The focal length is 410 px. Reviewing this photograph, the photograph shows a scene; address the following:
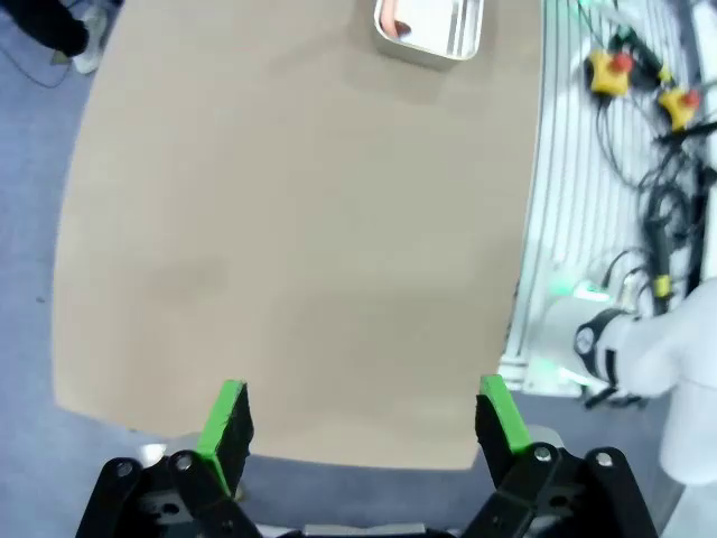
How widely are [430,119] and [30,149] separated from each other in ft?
5.026

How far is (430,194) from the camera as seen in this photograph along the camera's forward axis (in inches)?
18.95

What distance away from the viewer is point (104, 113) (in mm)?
420

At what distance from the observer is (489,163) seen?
0.487 metres

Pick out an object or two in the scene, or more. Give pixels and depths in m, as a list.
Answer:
- pan (431,25): 0.466 m

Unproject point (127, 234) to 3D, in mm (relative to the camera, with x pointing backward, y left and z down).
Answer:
(-437, 278, -49)

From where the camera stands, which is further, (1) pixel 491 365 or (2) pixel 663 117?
(2) pixel 663 117

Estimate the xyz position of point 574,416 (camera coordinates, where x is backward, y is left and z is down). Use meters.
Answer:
(-1.483, -0.918, 0.597)

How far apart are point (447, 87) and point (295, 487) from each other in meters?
1.454

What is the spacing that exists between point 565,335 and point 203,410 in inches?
21.83

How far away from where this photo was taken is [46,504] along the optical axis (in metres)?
1.276

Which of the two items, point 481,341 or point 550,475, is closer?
point 550,475

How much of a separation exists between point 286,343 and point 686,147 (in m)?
0.957

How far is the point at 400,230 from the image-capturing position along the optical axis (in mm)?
480

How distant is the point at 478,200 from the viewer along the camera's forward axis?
0.489 m

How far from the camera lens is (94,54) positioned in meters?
1.085

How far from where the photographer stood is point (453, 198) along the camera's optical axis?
485mm

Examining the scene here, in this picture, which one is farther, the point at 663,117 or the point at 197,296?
the point at 663,117
